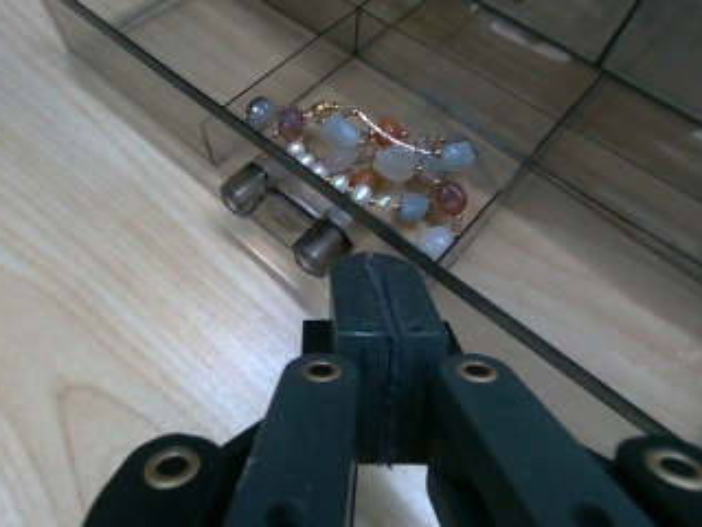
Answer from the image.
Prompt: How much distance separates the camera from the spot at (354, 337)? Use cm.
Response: 7.5

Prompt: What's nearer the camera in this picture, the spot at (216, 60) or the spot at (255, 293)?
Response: spot at (255, 293)

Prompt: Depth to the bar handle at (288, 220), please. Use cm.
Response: 12.4

